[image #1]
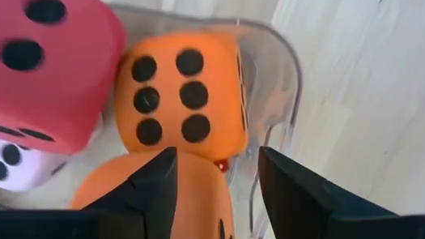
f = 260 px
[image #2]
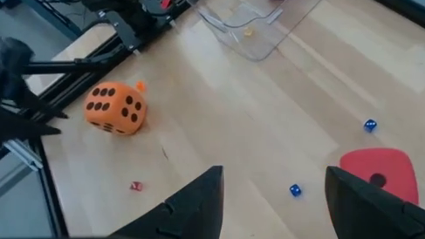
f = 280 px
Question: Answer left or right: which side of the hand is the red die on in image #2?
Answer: Right.

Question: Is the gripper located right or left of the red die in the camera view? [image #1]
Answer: Right.

